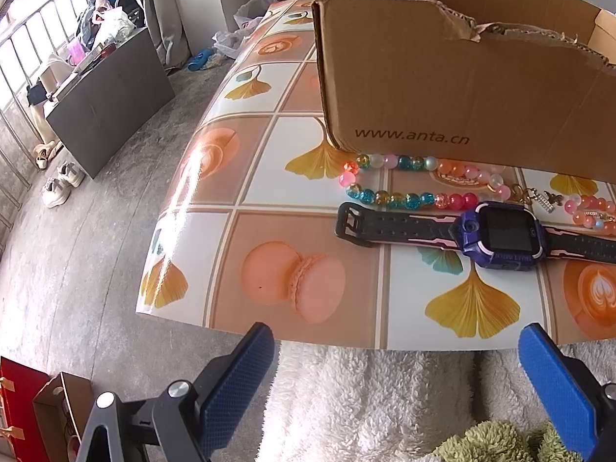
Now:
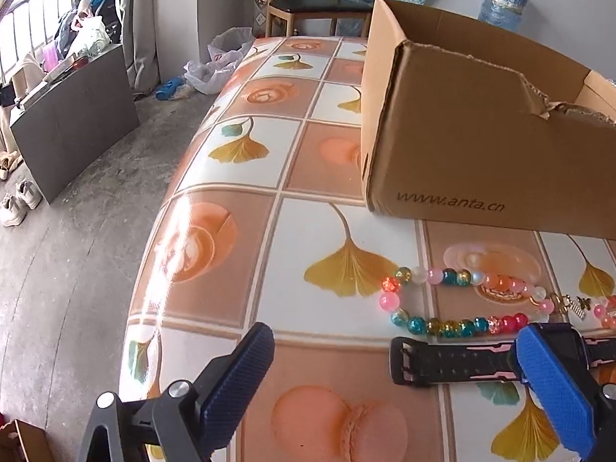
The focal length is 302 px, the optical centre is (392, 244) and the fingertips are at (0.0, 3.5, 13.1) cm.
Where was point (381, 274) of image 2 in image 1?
[345, 162]
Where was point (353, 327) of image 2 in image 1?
[317, 200]
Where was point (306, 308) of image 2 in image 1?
[281, 187]
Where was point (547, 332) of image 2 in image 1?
[491, 208]
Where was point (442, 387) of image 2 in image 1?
[384, 248]
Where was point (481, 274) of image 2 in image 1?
[434, 160]
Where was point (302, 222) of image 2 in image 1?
[290, 132]
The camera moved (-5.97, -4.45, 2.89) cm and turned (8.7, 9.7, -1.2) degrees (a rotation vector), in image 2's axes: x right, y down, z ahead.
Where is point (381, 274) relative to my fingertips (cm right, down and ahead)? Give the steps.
Match in image 1: (345, 162)
Lens distortion: small
Without the rotation = (345, 162) rotated by (-8.7, -9.7, 1.2) degrees = (294, 206)
Parallax in x = 294 - 381 = -87 px
Pixels from centre = 294 - 392 = -98 px
Depth = (focal length * move right - pixels from centre * move ahead) / parallax = (302 * (-5.97) - (-98) * 2.89) / (-87) = (-1802.94 - (-283.22)) / (-87) = -1519.72 / (-87) = 17.5 cm
Right of the camera = (x - centre x) * depth / focal length = (381 - 392) * 17.5 / 302 = -0.6 cm
Down from the camera = (y - centre y) * depth / focal length = (274 - 244) * 17.5 / 302 = 1.7 cm
Offset = (right, down, depth) - fingertips = (-0.6, 1.7, 17.5) - (0.0, 3.5, 13.1) = (-0.6, -1.8, 4.4) cm
If I closed now, would that point be between the fingertips? no
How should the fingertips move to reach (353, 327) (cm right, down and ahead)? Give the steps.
Match in image 1: (317, 200)
Lens distortion: small
Without the rotation = (317, 200) rotated by (-8.7, -9.7, 1.2) degrees = (261, 243)
Parallax in x = 261 - 353 = -92 px
Pixels from centre = 261 - 392 = -131 px
Depth = (focal length * move right - pixels from centre * move ahead) / parallax = (302 * (-5.97) - (-131) * 2.89) / (-92) = (-1802.94 - (-378.59)) / (-92) = -1424.35 / (-92) = 15.5 cm
Right of the camera ~ -2.0 cm
Down from the camera ~ 4.4 cm
Offset = (right, down, depth) - fingertips = (-2.0, 4.4, 15.5) - (0.0, 3.5, 13.1) = (-2.0, 0.9, 2.4) cm
If I closed now, would that point be between the fingertips? no
